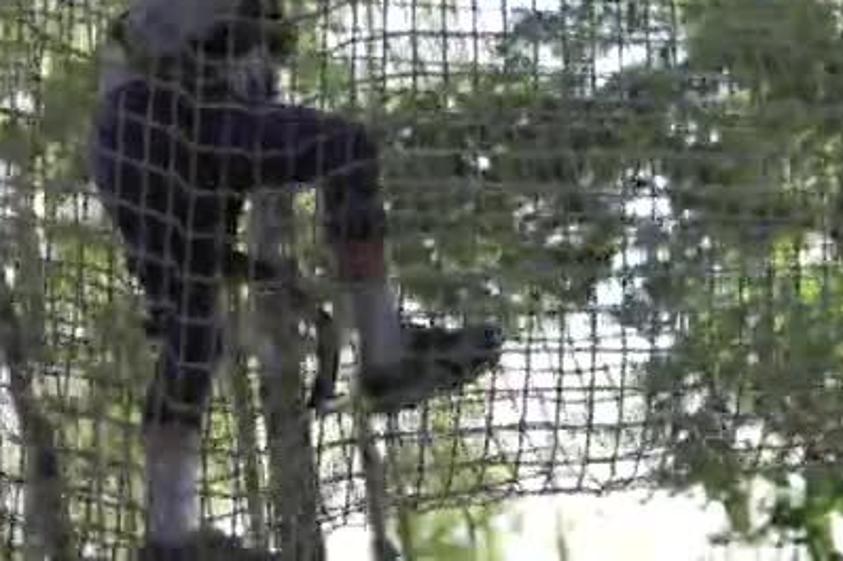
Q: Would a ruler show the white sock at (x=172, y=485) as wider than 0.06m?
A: yes
